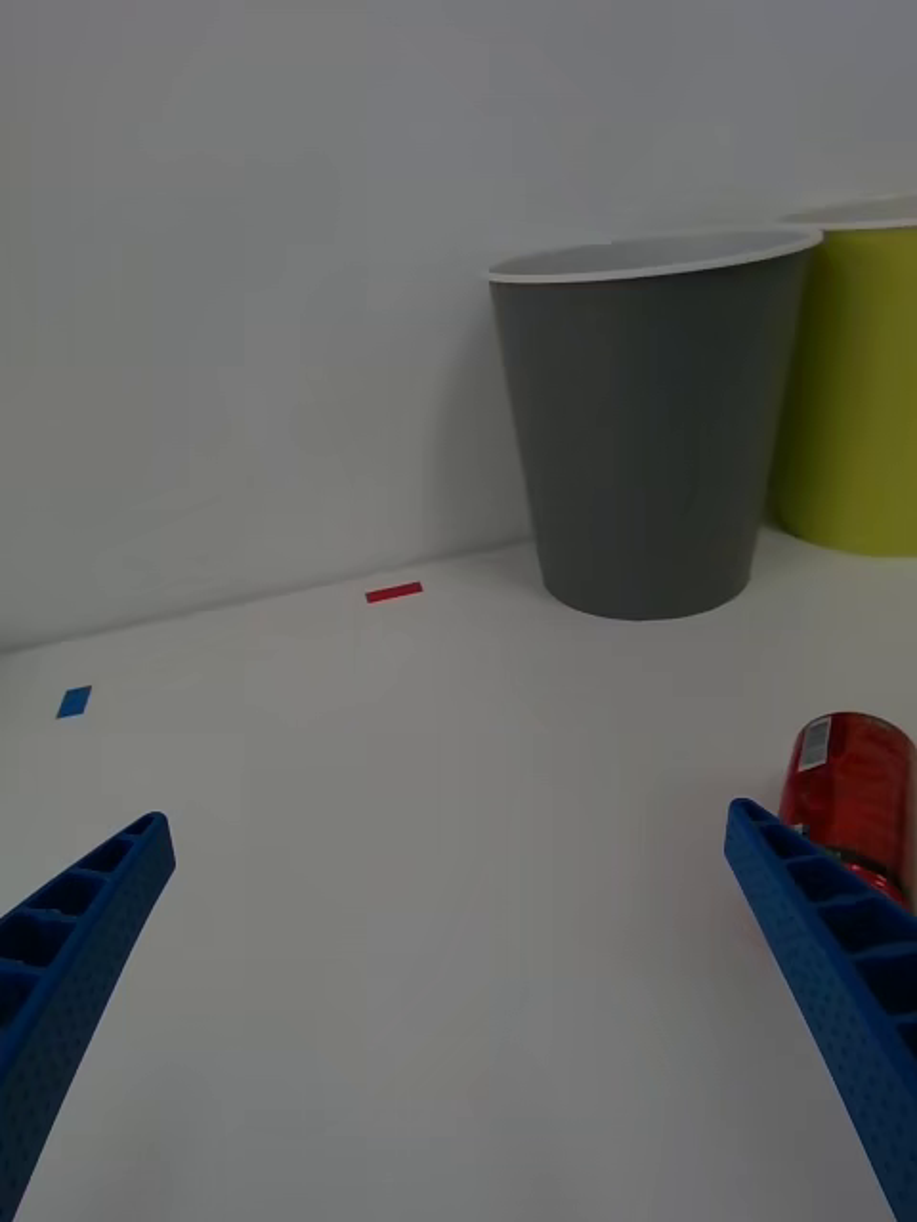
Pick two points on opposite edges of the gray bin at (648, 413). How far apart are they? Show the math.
Physical size ≈ 28.6 cm
Opposite edges: (653, 238), (694, 611)
Size in pixels = √((694 - 653)² + (611 - 238)²) = 375 px
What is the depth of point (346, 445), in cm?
59.2
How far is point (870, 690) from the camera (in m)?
0.431
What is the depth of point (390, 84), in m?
0.486
